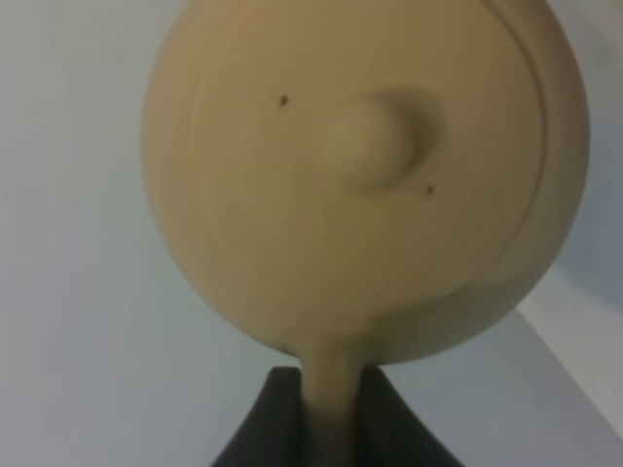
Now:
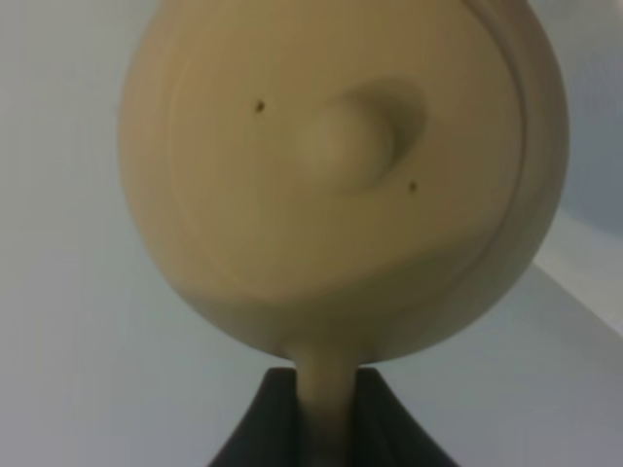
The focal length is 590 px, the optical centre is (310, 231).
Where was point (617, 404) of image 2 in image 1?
[550, 442]
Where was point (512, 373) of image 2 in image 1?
[458, 394]
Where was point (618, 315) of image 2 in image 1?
[571, 357]
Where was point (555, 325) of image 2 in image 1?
[507, 356]
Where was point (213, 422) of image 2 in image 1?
[151, 392]
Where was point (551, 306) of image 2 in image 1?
[508, 338]
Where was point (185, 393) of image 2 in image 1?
[128, 357]
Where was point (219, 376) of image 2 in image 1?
[167, 346]
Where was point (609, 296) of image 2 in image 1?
[568, 337]
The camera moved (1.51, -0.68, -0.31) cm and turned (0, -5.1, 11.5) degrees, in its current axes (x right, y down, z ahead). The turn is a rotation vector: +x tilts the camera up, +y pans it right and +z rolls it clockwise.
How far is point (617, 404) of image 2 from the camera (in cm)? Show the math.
Match in image 1: (550, 442)
Lens distortion: small
With the camera's turn undone = (550, 442) rotated by (0, 5.1, -11.5) degrees = (653, 392)
Shift in x = 653 - 617 = 36 px
Pixels from centre = 653 - 310 = 343 px
Depth = (focal length * move right - pixels from centre * move ahead) / shift = (590 * 1.51 - 343 * (-0.31)) / 36 = (890.9 - (-106.33)) / 36 = 997.23 / 36 = 27.7 cm
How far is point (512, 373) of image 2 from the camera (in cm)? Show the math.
Match in image 1: (458, 394)
Lens distortion: small
With the camera's turn undone = (458, 394) rotated by (0, 5.1, -11.5) degrees = (546, 360)
Shift in x = 546 - 512 = 34 px
Pixels from centre = 546 - 310 = 236 px
Depth = (focal length * move right - pixels from centre * move ahead) / shift = (590 * 1.51 - 236 * (-0.31)) / 34 = (890.9 - (-73.16)) / 34 = 964.06 / 34 = 28.4 cm
